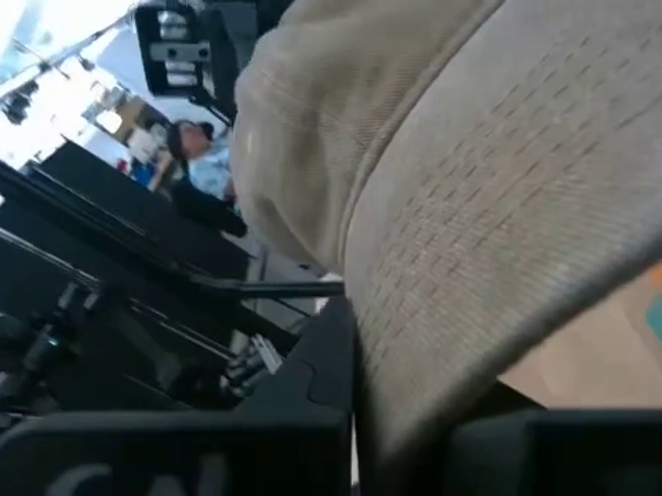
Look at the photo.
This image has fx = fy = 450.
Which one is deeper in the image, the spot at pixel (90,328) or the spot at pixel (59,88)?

the spot at pixel (59,88)

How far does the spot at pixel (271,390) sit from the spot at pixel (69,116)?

about 442.2 centimeters

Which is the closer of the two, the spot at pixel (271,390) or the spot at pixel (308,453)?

the spot at pixel (308,453)

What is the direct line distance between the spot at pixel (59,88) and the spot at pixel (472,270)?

about 453.7 centimeters

